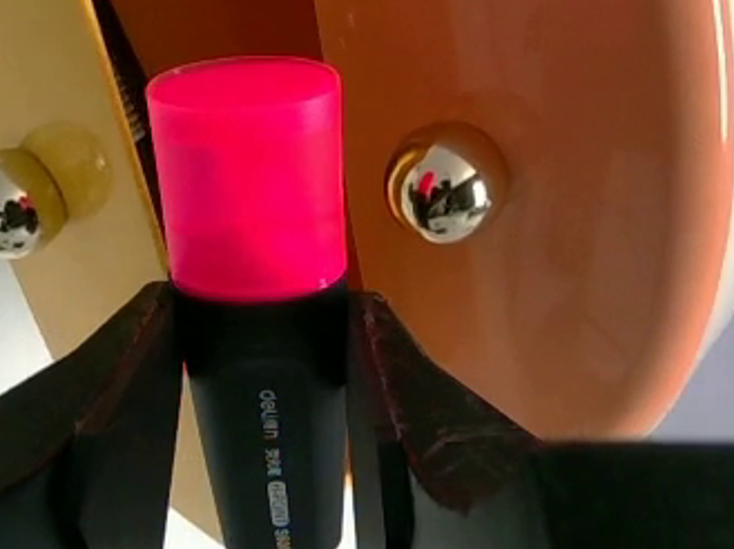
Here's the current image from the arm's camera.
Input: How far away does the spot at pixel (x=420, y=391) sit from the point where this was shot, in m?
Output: The camera is 0.099 m from the spot at pixel (x=420, y=391).
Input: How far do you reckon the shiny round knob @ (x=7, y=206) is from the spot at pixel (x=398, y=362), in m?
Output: I'd say 0.101 m.
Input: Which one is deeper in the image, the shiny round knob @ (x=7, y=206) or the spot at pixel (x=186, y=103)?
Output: The shiny round knob @ (x=7, y=206) is further.
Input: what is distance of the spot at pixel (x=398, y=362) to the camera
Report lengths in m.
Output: It's roughly 0.108 m from the lens.
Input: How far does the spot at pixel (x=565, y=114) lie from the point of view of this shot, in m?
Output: The spot at pixel (x=565, y=114) sits about 0.147 m away.
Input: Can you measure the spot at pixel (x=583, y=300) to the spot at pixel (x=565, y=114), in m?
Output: It comes to 0.039 m.
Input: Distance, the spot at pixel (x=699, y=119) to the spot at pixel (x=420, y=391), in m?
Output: Around 0.069 m, point to point.
